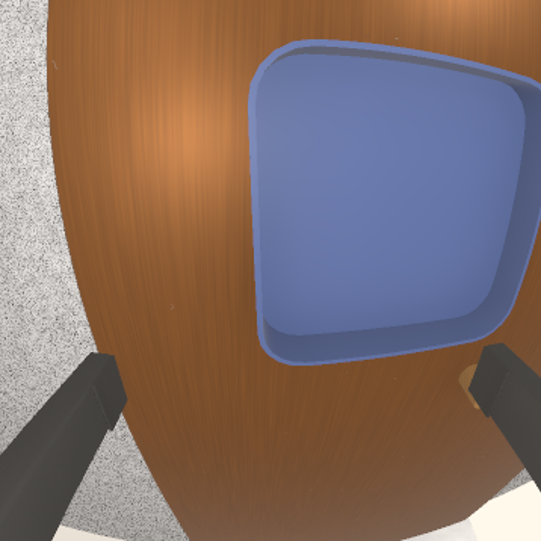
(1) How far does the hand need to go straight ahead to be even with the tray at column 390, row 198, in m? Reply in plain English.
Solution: Projected onto the approach axis, the distance from the fingertips to the tray at column 390, row 198 comes to 0.072 m.
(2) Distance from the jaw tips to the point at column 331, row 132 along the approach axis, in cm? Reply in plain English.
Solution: Ignoring sideways offset, the point at column 331, row 132 is ahead of the fingertips along the tool axis by 6.7 cm.
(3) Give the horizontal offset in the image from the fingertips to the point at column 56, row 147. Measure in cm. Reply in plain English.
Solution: The side offset from the fingertips to the point at column 56, row 147 works out to 10.7 cm left.
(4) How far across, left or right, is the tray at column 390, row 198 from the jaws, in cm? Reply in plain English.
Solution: With respect to the gripper tips, the lateral displacement of the tray at column 390, row 198 is 4.4 cm right.
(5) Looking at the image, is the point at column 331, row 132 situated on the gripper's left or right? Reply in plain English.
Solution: To center on the point at column 331, row 132, the arm must translate right.
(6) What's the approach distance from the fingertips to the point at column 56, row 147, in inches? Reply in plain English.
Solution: For the fingertips to be even with the point at column 56, row 147, the arm must advance 2.4 in.
